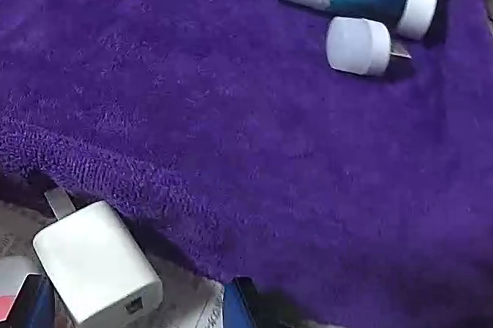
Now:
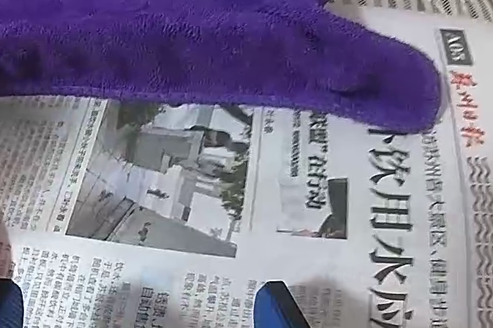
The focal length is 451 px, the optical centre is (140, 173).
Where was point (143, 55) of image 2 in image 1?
[326, 279]
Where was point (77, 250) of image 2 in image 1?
out of view
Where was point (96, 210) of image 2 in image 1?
out of view
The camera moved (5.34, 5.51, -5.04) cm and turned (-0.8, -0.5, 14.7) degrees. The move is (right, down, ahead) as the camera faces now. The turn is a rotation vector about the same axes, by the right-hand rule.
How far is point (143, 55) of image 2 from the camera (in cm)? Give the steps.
Same point in image 1: (326, 279)
Lens distortion: too large to triangulate
Depth ≈ 15.8 cm
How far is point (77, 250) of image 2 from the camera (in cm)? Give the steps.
Same point in image 1: out of view, so can't triangulate
Depth ≈ 15.3 cm
